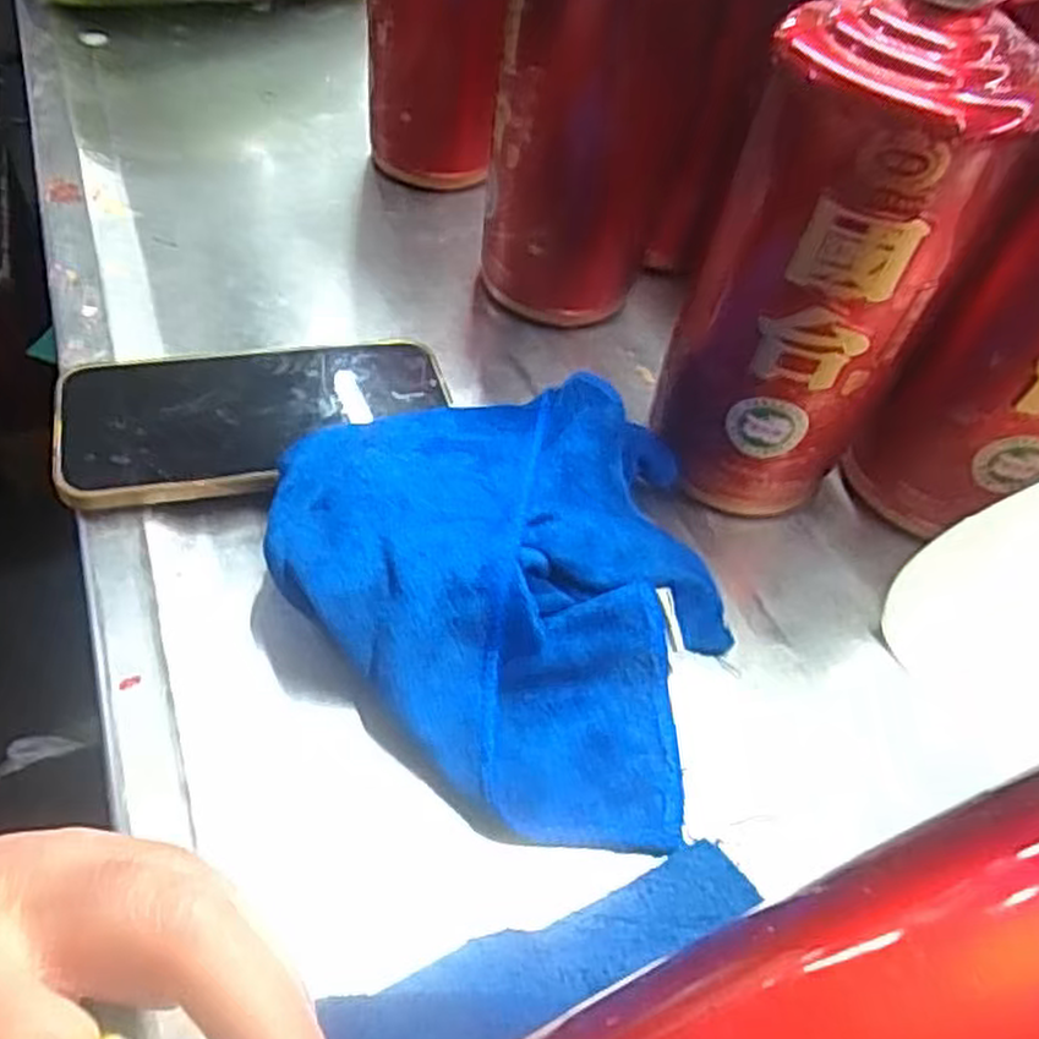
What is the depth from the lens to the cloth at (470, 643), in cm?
30.6
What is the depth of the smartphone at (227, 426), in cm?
37.1
